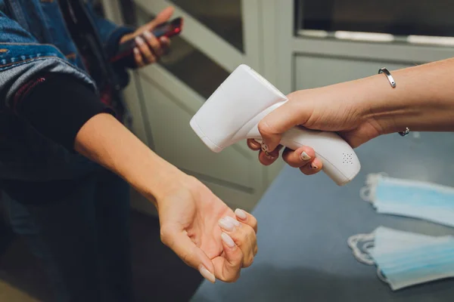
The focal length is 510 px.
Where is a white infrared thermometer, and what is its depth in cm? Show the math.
Location: (254, 106)
Endpoints: (209, 99), (360, 165)
Size in pixels = √((360 - 209)² + (165 - 99)²) = 165 px
Physical size ≈ 15.9 cm
Distance = focal length × physical size / size in pixels = 510 × 15.9 / 165 = 49.1 cm
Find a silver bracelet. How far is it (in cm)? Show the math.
Location: (393, 86)
Endpoints: (384, 67), (406, 134)
Size in pixels = √((406 - 384)² + (134 - 67)²) = 71 px
Physical size ≈ 7.0 cm
Distance = focal length × physical size / size in pixels = 510 × 7.0 / 71 = 50.3 cm
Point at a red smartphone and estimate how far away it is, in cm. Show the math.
Location: (157, 32)
Endpoints: (110, 60), (182, 21)
Size in pixels = √((182 - 110)² + (60 - 21)²) = 82 px
Physical size ≈ 11.0 cm
Distance = focal length × physical size / size in pixels = 510 × 11.0 / 82 = 68.4 cm
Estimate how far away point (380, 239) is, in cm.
56.6
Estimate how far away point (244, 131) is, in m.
0.502
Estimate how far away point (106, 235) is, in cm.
66.8
